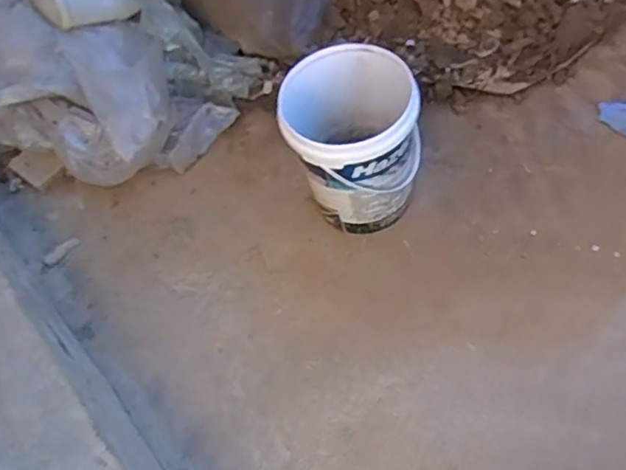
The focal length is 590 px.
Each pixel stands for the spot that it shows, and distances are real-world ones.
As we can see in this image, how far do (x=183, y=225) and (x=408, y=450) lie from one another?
91.5 cm

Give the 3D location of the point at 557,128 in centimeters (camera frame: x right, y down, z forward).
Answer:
(68.6, -29.3, 166.5)

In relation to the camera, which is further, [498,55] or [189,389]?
[498,55]

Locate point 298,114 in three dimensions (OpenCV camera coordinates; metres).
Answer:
(-0.032, -0.304, 1.585)

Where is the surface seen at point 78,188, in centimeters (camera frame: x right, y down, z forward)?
(-71.5, -13.4, 189.6)

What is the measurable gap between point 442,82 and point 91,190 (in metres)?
1.11

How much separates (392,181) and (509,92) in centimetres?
57.0

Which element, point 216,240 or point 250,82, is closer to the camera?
point 216,240

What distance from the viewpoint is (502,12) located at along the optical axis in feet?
5.97

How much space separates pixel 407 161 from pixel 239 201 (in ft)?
1.78

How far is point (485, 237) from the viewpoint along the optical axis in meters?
1.53

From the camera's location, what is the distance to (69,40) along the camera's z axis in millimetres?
1773

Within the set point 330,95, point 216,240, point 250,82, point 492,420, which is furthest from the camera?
point 250,82

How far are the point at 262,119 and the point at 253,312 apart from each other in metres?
0.69

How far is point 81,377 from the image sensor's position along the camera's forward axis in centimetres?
133.3

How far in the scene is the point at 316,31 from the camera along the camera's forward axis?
197.0 centimetres

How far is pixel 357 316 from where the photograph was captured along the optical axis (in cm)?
146.3

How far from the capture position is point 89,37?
1.79 m

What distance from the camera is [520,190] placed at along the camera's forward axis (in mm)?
1597

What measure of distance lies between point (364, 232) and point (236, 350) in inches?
17.98

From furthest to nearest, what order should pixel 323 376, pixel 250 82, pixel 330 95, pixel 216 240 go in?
pixel 250 82, pixel 216 240, pixel 330 95, pixel 323 376

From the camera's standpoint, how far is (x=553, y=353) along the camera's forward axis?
52.65 inches

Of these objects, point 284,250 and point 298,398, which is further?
point 284,250
